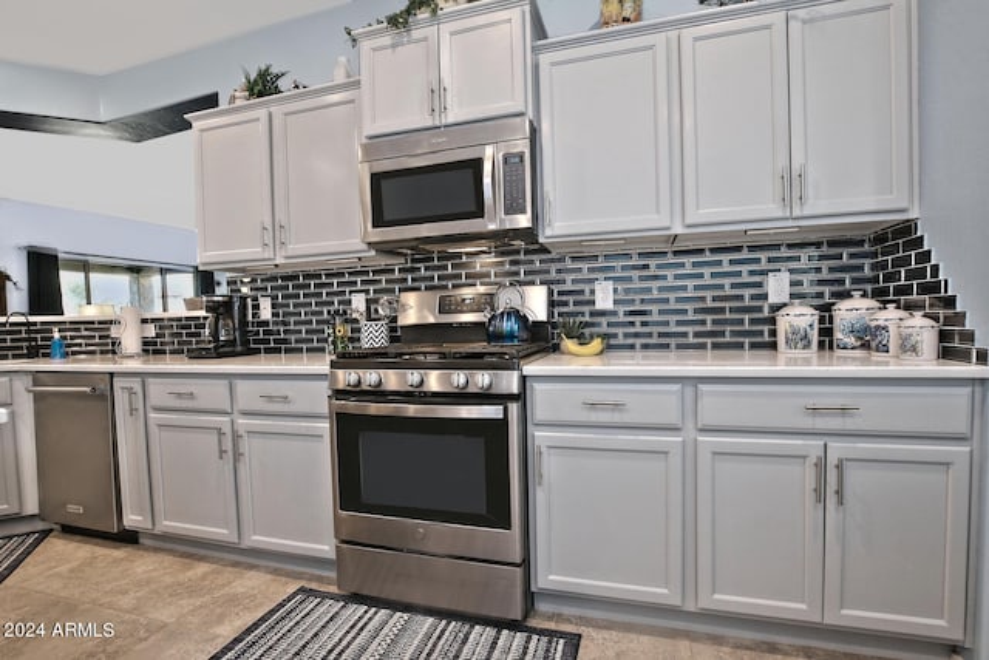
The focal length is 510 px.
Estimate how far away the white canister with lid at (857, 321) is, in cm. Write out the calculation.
Opposite edges: (855, 290), (855, 352)
Real size ≈ 22.6 cm
Apparent size = 352 − 290 = 62 px
Depth = focal length × real size / apparent size = 510 × 22.6 / 62 = 185.9 cm
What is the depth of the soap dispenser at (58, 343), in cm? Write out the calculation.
Opposite edges: (57, 327), (57, 359)
Real size ≈ 19.1 cm
Apparent size = 359 − 327 = 32 px
Depth = focal length × real size / apparent size = 510 × 19.1 / 32 = 304.4 cm
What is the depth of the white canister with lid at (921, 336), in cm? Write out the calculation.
Opposite edges: (918, 311), (918, 360)
Real size ≈ 14.8 cm
Apparent size = 360 − 311 = 49 px
Depth = focal length × real size / apparent size = 510 × 14.8 / 49 = 154.0 cm
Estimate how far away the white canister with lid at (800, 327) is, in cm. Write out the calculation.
Opposite edges: (797, 302), (797, 353)
Real size ≈ 19.6 cm
Apparent size = 353 − 302 = 51 px
Depth = focal length × real size / apparent size = 510 × 19.6 / 51 = 196.0 cm
